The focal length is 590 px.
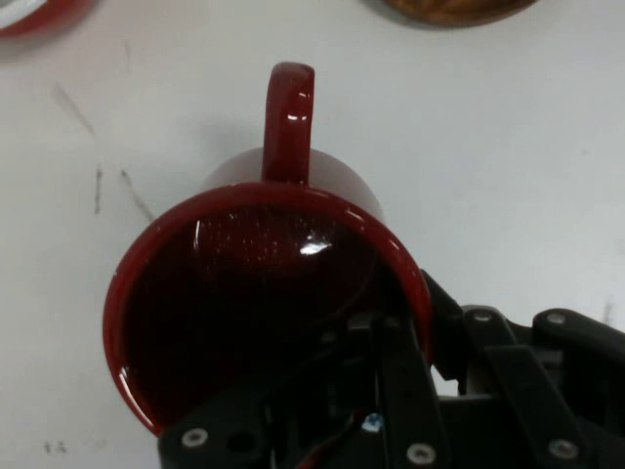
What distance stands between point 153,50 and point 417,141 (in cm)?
16.5

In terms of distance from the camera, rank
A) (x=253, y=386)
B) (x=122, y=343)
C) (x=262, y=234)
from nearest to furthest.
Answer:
1. (x=253, y=386)
2. (x=122, y=343)
3. (x=262, y=234)

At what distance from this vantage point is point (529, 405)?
0.10 m

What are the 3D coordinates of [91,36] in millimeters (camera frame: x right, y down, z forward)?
(-133, -118, 358)

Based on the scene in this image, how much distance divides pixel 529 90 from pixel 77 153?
26.5 cm

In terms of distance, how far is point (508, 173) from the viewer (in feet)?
1.09

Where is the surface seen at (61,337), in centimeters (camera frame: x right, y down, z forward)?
(-15.4, 6.3, 36.3)

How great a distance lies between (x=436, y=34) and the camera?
0.33m

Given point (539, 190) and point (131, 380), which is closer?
point (131, 380)

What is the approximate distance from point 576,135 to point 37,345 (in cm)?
33.8

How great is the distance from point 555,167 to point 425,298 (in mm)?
203

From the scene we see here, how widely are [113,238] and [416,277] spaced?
24.8cm

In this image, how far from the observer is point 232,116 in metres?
0.35

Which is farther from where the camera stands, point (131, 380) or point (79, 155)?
point (79, 155)

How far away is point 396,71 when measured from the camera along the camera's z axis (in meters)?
0.34

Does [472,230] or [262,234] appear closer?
[262,234]

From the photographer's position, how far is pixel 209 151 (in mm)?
350

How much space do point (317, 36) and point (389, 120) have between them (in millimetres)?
63

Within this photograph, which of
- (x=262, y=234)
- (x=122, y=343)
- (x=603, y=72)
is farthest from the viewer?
(x=603, y=72)

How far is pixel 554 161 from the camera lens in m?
0.33

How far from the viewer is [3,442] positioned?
368 mm

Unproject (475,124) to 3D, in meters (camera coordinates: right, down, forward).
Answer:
(0.091, -0.061, 0.332)

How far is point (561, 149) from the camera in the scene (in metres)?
0.33
